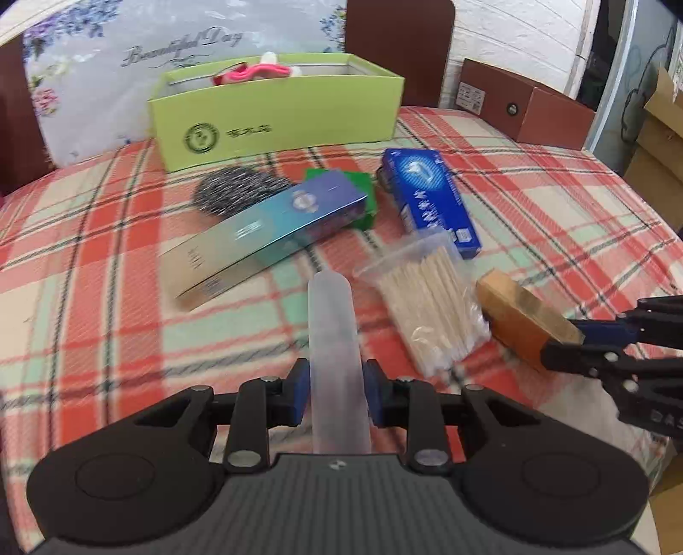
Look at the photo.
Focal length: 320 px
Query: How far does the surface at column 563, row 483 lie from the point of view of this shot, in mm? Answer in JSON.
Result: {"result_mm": 41}
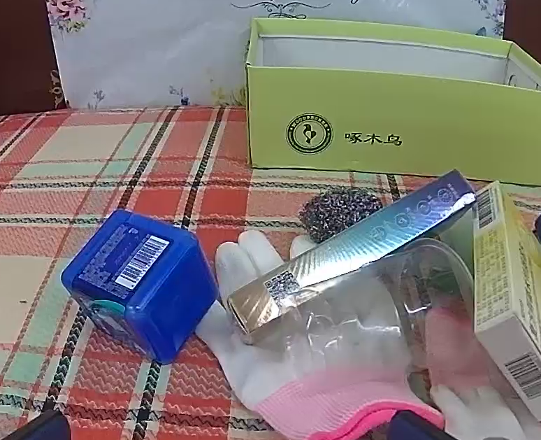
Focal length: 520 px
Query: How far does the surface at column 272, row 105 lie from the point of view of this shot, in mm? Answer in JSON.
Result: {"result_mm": 392}
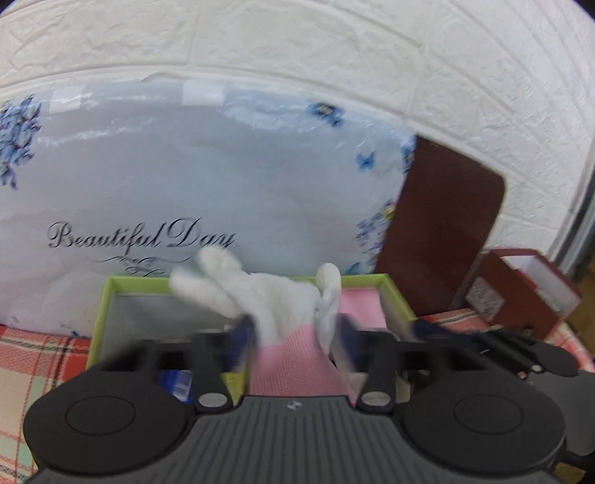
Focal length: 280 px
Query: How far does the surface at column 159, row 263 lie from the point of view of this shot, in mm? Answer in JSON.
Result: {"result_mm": 221}
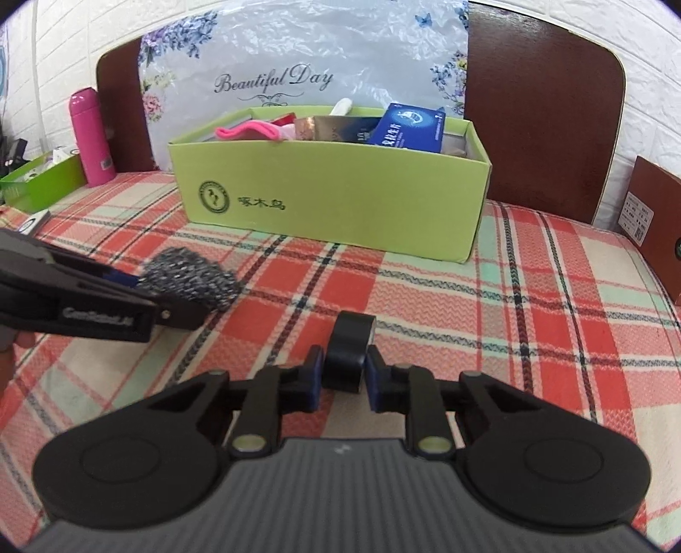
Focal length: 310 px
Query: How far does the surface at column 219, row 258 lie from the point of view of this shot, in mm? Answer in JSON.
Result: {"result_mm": 255}
